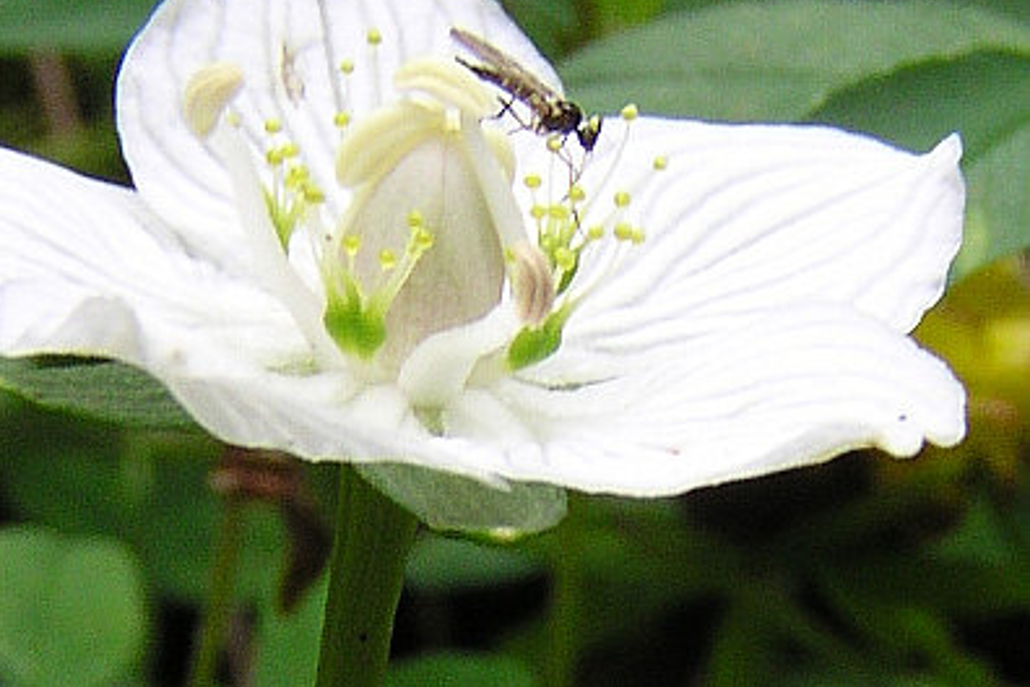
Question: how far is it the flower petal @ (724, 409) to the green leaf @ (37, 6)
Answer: 4.3 centimetres

